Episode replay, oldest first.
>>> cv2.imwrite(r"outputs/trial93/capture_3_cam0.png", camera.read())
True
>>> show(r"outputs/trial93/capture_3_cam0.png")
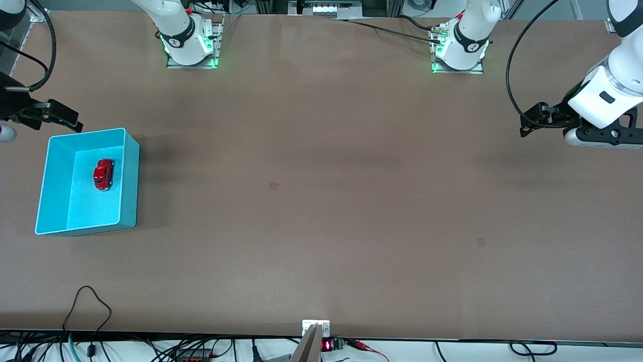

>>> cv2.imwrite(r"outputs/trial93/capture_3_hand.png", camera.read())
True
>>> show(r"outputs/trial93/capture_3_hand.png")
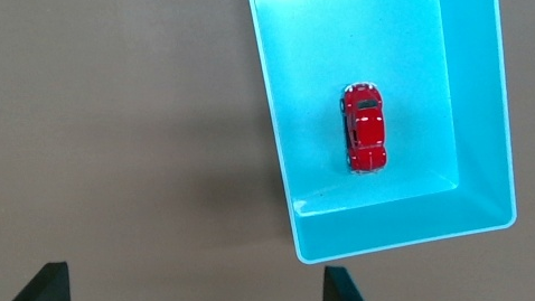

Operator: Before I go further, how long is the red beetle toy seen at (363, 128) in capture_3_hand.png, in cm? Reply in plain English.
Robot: Around 11.0 centimeters long.
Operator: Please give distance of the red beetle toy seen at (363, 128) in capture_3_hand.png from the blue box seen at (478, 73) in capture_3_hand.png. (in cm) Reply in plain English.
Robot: Just about 13.6 centimeters.
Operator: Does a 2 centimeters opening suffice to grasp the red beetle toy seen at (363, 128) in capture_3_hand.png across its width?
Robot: No.
